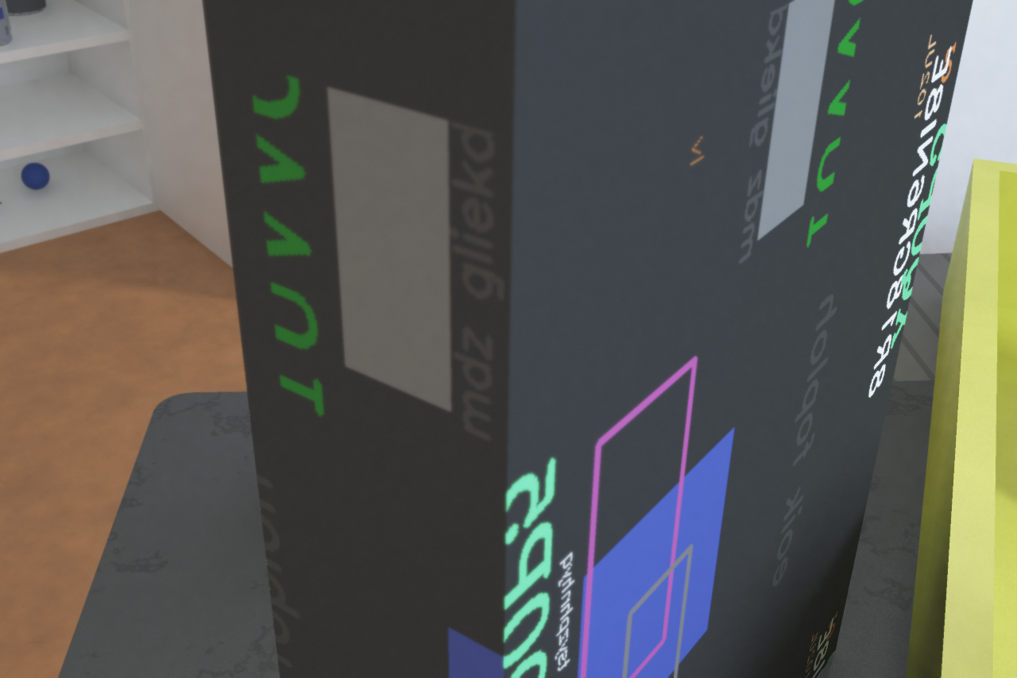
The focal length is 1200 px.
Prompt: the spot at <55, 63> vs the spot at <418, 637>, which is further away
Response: spot at <55, 63>

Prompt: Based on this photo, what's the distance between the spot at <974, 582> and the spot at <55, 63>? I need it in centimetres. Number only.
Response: 223.3

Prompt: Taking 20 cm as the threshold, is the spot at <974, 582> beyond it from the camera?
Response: Yes

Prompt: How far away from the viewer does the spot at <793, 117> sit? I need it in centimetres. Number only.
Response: 21.9

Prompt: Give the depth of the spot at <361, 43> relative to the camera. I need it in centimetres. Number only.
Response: 15.4

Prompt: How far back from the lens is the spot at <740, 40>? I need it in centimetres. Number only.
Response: 19.1

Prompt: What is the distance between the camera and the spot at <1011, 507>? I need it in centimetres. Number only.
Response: 46.8

